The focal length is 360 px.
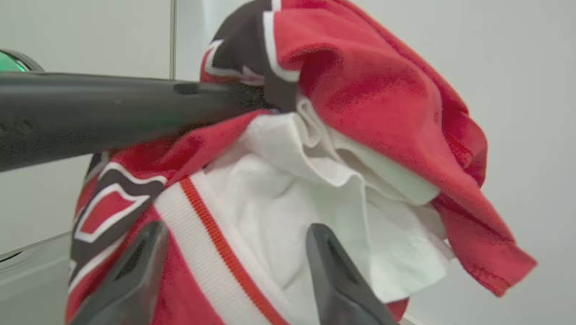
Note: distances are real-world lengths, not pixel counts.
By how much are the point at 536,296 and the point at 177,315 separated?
663 millimetres

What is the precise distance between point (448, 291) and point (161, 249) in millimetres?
698

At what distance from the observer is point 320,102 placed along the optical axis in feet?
0.414

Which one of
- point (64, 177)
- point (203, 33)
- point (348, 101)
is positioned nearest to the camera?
point (348, 101)

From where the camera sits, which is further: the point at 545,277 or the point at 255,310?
the point at 545,277

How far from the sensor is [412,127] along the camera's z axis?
0.122 metres

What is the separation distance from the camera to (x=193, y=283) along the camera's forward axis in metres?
0.103

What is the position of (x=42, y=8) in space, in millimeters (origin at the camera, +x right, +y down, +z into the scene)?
(-409, -259, 577)

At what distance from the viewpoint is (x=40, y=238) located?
0.660m

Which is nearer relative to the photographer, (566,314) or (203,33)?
(566,314)

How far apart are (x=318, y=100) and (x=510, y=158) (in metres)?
0.553

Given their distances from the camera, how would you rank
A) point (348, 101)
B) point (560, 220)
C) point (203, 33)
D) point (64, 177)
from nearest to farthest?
point (348, 101), point (560, 220), point (64, 177), point (203, 33)

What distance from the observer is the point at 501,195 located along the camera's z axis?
59.1 cm

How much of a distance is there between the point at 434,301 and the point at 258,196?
69.0 cm

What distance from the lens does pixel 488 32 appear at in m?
0.570

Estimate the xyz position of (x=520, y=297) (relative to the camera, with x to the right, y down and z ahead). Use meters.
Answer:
(0.376, 0.219, 0.595)

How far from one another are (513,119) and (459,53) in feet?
0.415

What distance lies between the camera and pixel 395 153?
0.122 metres

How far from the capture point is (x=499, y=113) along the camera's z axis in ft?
1.894

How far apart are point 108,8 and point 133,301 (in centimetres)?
73.8

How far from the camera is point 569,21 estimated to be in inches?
20.08

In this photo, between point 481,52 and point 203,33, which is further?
point 203,33

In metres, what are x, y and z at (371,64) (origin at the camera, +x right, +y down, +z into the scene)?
(0.026, -0.031, 0.122)
